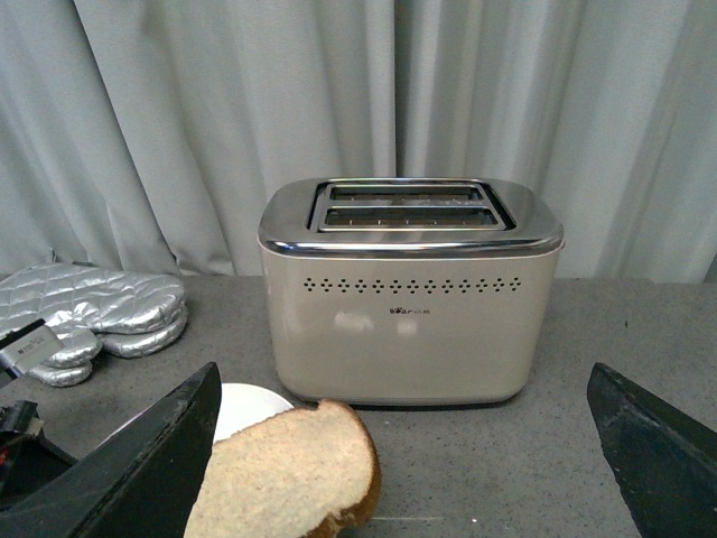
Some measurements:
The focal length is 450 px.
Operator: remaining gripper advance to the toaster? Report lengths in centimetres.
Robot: 22.3 cm
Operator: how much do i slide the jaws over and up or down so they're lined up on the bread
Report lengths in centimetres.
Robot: 5.3 cm left, then 18.4 cm down
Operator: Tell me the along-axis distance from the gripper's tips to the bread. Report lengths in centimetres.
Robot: 10.9 cm
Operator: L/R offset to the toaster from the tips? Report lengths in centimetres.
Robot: 3.1 cm right
